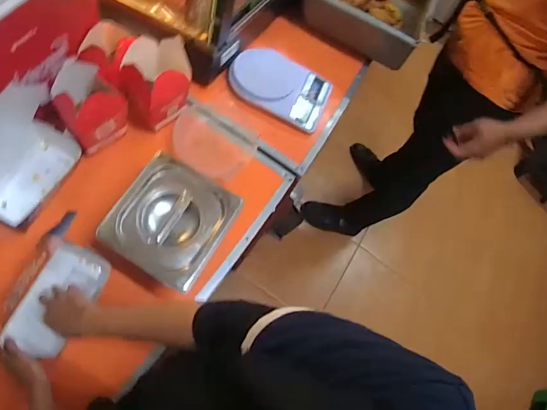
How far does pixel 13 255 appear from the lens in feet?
1.860

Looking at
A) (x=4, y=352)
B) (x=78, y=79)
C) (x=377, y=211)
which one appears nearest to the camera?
(x=4, y=352)

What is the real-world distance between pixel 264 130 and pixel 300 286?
85.6cm

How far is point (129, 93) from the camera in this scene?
67.4cm

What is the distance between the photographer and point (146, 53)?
68.5 cm

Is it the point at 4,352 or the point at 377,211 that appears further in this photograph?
the point at 377,211

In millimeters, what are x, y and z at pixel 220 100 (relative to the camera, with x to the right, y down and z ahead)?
(-103, -211, 782)

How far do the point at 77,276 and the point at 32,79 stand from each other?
1.149 ft

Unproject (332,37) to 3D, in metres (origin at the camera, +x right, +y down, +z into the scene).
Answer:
(0.179, -0.435, 0.992)

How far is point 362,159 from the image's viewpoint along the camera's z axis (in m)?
1.761

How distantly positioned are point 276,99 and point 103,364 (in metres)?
0.616

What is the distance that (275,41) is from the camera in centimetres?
90.8

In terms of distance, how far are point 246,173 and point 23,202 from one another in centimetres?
41.8

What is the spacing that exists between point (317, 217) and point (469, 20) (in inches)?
37.80

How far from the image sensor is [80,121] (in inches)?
22.96

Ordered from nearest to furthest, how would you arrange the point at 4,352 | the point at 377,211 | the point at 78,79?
the point at 4,352 → the point at 78,79 → the point at 377,211

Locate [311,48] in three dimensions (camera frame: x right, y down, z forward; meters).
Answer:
(0.115, -0.393, 0.964)

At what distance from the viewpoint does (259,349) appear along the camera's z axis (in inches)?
12.93

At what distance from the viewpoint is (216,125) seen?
754 mm

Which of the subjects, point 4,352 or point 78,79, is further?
point 78,79

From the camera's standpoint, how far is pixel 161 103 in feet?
2.118

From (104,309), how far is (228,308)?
204mm

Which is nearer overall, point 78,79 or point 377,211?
point 78,79
